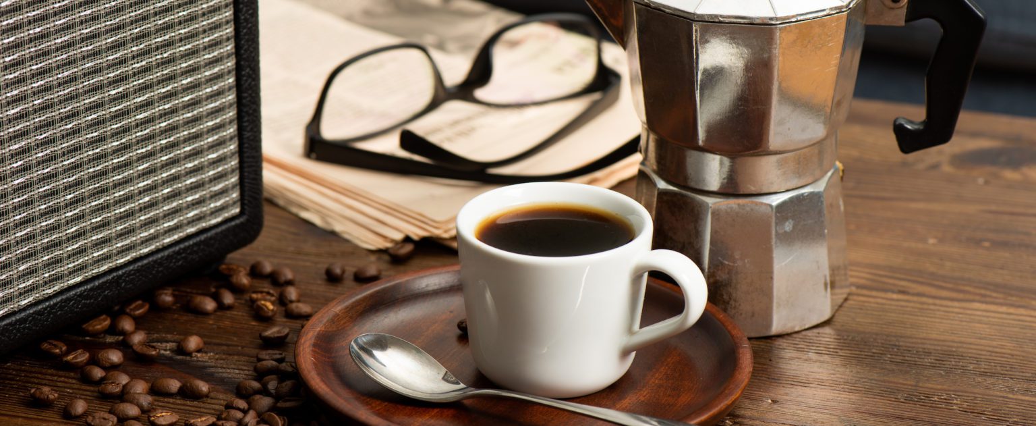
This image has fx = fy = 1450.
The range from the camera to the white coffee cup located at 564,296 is 439 mm.
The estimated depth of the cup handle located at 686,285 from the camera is 445 mm.
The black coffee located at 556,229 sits 466 mm from the camera.
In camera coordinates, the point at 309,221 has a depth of 612 mm.
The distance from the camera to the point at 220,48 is 512 mm.
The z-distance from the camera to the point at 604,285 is 441 mm.
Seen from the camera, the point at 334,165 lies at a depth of 656 mm.
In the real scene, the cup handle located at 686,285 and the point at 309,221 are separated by 219 mm, point to point.
